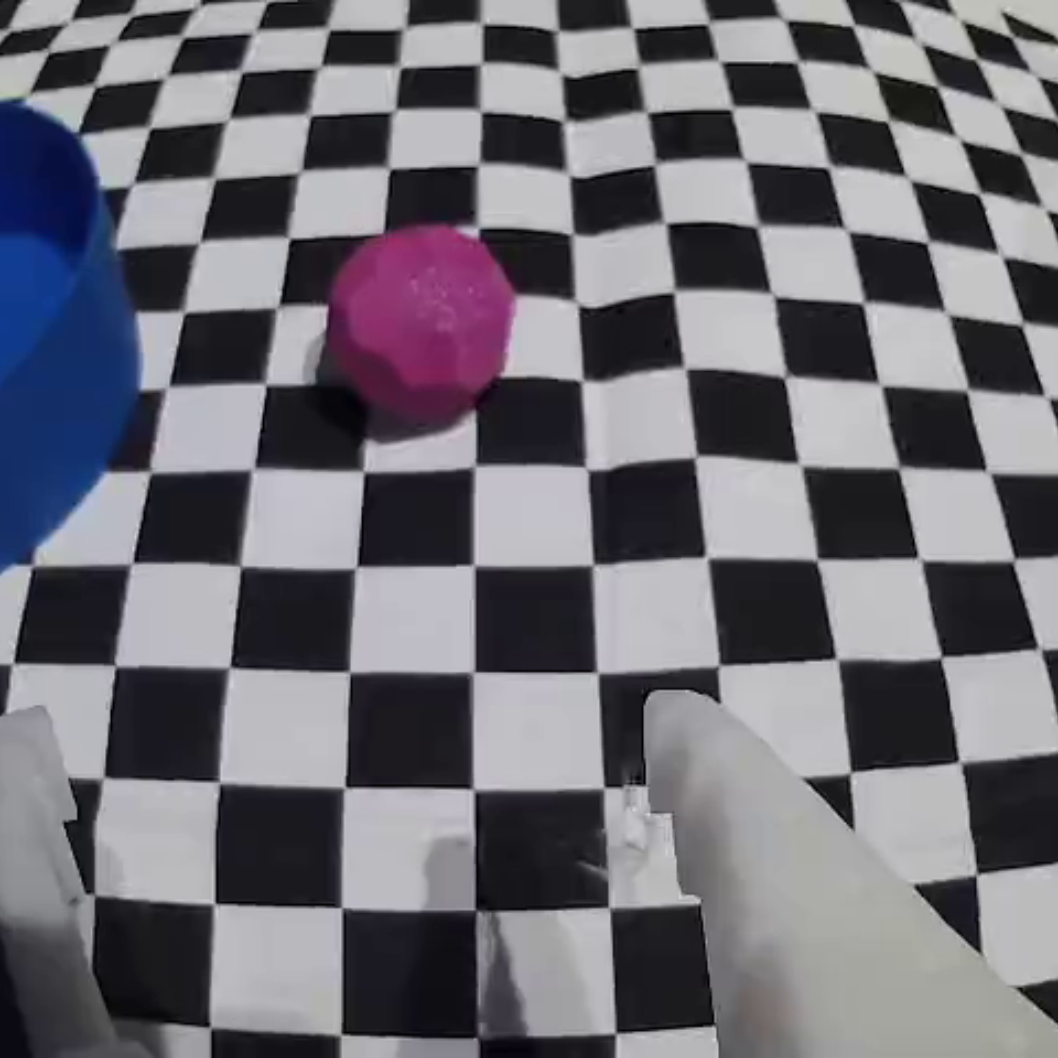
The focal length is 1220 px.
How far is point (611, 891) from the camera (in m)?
0.175
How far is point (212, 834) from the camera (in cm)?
17.7
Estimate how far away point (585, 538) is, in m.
0.208
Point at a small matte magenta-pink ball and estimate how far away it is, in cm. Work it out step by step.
Pixel: (419, 316)
Endpoints: (420, 225), (420, 426)
Span in pixels = 426 − 225 = 201 px
Actual span ≈ 3.5 cm
Depth = focal length × actual span ÷ span in pixels = 1220 × 3.5 ÷ 201 = 21.2 cm
